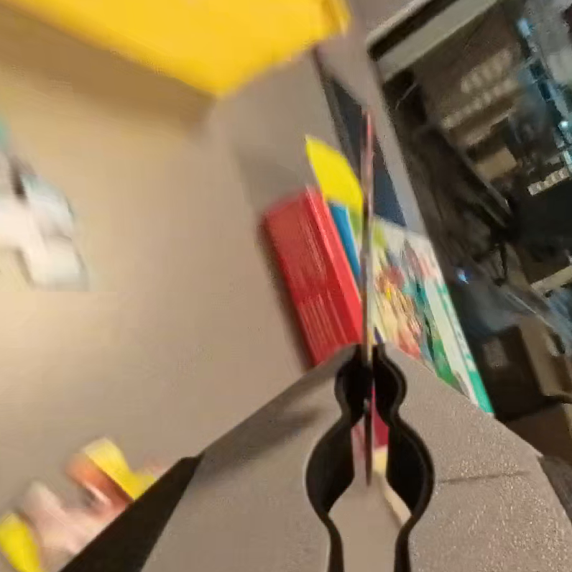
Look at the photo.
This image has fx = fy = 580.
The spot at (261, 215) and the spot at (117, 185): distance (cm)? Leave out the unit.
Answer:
12.0
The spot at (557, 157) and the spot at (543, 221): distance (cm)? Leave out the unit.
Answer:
102.6
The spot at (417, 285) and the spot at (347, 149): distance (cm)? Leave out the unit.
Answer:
18.5
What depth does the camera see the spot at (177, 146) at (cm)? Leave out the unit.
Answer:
38.1
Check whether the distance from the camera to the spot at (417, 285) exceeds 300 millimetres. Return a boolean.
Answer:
True
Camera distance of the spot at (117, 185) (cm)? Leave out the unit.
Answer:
32.2
